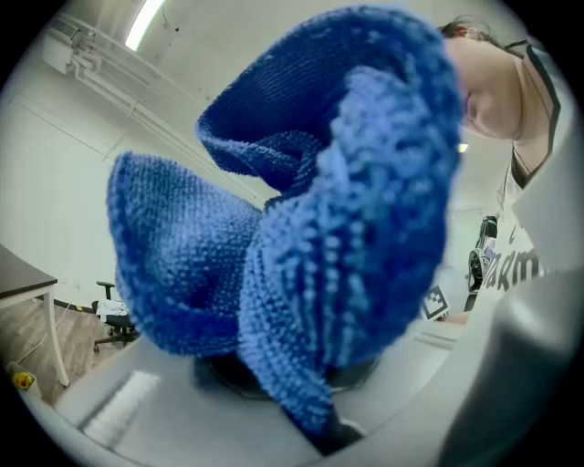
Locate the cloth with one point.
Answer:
(310, 228)

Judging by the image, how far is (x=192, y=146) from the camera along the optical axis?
1.717 m

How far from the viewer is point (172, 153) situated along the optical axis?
1.866 m
